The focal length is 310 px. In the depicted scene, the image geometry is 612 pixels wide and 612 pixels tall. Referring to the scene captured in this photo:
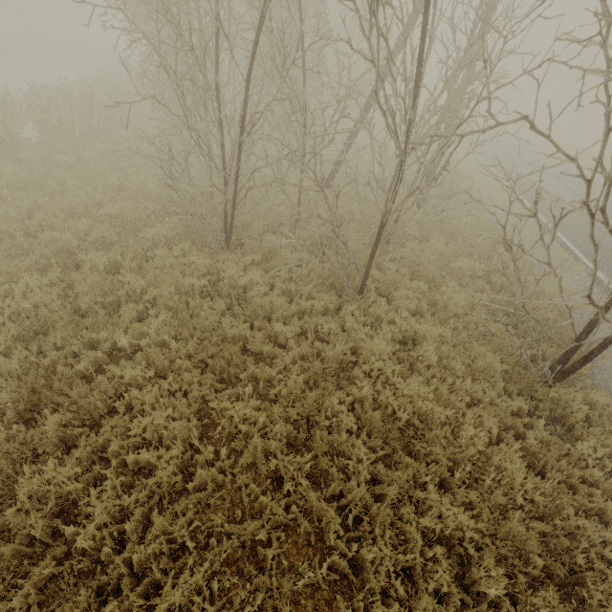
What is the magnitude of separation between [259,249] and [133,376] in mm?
3992

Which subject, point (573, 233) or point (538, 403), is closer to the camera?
point (538, 403)

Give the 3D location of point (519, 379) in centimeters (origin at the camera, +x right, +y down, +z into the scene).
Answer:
(388, 133, 555)

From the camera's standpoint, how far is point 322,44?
40.1ft

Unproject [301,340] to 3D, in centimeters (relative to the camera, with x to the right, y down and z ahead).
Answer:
(-8, 65, 566)

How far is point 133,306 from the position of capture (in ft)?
19.0

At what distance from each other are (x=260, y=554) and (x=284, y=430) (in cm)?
138

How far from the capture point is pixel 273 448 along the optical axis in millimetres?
4164

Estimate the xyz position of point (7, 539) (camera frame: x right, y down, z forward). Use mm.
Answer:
(-3263, 2553, 3342)

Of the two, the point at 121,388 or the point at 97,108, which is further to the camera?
the point at 97,108

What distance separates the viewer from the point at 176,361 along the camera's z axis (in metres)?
4.94

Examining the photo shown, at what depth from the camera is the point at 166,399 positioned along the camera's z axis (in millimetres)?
4379

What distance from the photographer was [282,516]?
3570mm

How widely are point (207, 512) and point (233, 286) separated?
420 cm

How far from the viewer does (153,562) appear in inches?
124

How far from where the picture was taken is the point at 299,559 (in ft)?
11.5

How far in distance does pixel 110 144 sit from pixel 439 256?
12.6 metres

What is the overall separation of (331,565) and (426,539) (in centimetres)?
115

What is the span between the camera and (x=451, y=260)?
8.39 m

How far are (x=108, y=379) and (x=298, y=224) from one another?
19.4 ft

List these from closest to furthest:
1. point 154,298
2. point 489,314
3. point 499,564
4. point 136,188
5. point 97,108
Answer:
point 499,564, point 154,298, point 489,314, point 136,188, point 97,108

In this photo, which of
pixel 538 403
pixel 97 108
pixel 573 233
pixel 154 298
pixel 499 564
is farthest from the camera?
pixel 97 108

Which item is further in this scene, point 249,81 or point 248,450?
point 249,81
